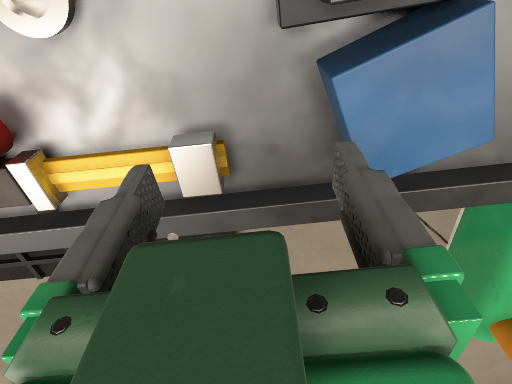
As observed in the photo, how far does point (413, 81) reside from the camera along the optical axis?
195 mm

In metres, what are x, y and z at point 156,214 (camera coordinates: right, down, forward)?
(-0.052, 0.012, 0.154)

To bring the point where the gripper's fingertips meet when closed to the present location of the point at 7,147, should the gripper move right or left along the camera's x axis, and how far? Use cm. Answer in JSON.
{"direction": "left", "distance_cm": 22.2}

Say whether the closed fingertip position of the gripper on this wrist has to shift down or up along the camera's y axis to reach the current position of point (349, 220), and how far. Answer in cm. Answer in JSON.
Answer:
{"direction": "down", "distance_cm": 2.2}

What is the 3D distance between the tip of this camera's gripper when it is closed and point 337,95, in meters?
0.094

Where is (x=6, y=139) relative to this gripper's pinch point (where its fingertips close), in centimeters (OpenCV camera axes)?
(-21.9, -3.8, 10.6)

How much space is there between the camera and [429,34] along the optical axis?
0.585 feet

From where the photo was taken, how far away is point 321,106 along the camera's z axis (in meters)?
0.260

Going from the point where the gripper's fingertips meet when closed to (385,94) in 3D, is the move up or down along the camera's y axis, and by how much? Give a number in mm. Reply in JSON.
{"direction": "up", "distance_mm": 58}

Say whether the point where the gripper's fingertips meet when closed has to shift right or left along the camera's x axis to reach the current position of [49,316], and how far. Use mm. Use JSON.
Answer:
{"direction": "left", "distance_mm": 45}

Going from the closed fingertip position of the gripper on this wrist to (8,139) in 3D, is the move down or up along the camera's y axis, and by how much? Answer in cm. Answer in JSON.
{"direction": "up", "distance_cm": 3.9}

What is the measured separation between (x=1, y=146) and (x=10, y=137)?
13 millimetres

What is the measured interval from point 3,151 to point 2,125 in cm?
2.3

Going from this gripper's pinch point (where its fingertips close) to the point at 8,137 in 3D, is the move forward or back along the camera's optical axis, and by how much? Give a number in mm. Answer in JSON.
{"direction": "forward", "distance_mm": 108}

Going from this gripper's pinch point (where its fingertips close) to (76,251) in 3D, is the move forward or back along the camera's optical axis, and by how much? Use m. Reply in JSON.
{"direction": "back", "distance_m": 0.054}

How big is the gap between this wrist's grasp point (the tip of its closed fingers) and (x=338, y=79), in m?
0.096

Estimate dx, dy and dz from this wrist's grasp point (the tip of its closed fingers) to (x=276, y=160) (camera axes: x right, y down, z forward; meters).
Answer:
(0.027, -0.022, 0.134)

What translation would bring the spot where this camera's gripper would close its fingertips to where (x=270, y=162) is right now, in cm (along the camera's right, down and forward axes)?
(2.1, -2.1, 13.5)

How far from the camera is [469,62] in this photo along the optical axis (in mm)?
188
